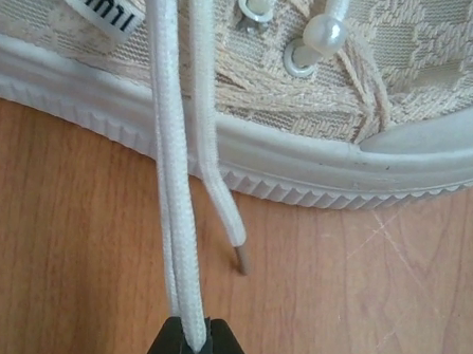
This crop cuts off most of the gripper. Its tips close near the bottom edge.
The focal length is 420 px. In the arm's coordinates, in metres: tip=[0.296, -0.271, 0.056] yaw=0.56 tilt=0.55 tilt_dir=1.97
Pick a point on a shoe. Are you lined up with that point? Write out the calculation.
Shoe: at (417, 110)
Going straight down, the gripper lands at: (197, 343)
Error right in the picture ≈ 0.055 m
Error up in the picture ≈ 0.056 m
Picture right, in the arm's axes = (cos(yaw), sin(yaw)) = (cos(0.56), sin(0.56)) = (0.847, 0.531)
Picture up, in the arm's axes = (-sin(yaw), cos(yaw)) = (-0.531, 0.847)
Move = error right * picture right + error up * picture up = 0.055 * (0.847, 0.531) + 0.056 * (-0.531, 0.847) = (0.017, 0.077) m
New position = tip + move = (0.296, -0.271) + (0.017, 0.077) = (0.313, -0.194) m
Length of the move = sqrt(0.017^2 + 0.077^2) = 0.079 m
Lined up (within 0.02 m)? 0.079 >= 0.02, so no
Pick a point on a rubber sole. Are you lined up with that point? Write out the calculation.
Rubber sole: at (272, 165)
Going straight down, the gripper lands at: (197, 343)
Error right in the picture ≈ 0.023 m
Error up in the picture ≈ 0.044 m
Picture right, in the arm's axes = (cos(yaw), sin(yaw)) = (cos(0.56), sin(0.56)) = (0.847, 0.531)
Picture up, in the arm's axes = (-sin(yaw), cos(yaw)) = (-0.531, 0.847)
Move = error right * picture right + error up * picture up = 0.023 * (0.847, 0.531) + 0.044 * (-0.531, 0.847) = (-0.004, 0.049) m
New position = tip + move = (0.296, -0.271) + (-0.004, 0.049) = (0.292, -0.222) m
Length of the move = sqrt((-0.004)^2 + 0.049^2) = 0.049 m
Lined up (within 0.02 m)? 0.049 >= 0.02, so no
